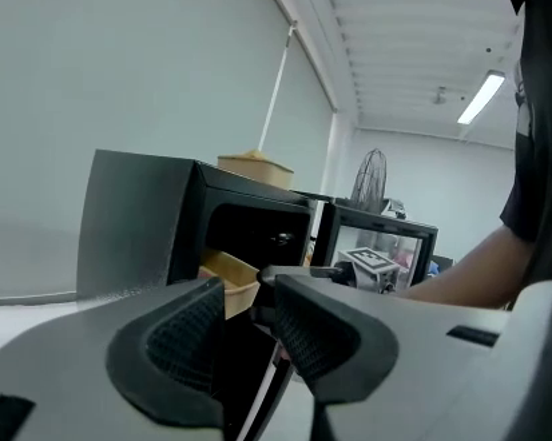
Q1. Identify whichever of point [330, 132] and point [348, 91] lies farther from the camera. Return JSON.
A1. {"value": "point [330, 132]"}

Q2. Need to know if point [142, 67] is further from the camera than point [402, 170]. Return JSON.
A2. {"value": false}

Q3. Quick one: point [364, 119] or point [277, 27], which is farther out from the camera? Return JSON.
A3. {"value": "point [364, 119]"}

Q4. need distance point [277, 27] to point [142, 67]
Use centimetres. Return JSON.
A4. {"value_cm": 121}

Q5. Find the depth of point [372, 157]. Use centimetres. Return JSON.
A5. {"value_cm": 111}

